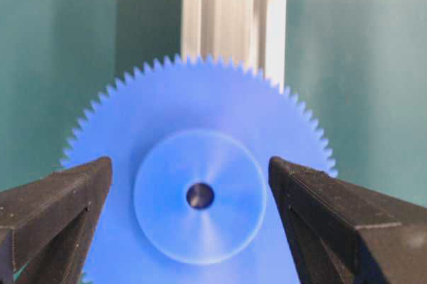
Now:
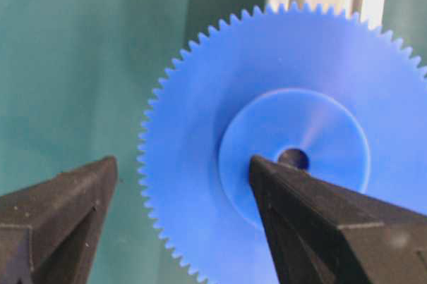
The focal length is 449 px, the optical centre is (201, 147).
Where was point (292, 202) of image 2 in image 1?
on the gripper
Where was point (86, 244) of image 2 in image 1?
on the gripper
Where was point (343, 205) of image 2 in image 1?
on the gripper
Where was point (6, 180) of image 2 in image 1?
out of view
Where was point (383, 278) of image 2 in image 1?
on the gripper
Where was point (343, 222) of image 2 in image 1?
on the gripper
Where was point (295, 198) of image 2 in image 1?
on the gripper
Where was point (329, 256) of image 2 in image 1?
on the gripper
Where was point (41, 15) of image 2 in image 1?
out of view
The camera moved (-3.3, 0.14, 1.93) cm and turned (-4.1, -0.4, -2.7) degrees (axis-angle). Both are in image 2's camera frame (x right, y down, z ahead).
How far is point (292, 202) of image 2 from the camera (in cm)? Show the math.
Same point in image 1: it moves with the camera, so can't triangulate
Estimated depth ≈ 12.4 cm
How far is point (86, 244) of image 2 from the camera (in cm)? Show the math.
Same point in image 1: it moves with the camera, so can't triangulate
Estimated depth ≈ 13.4 cm
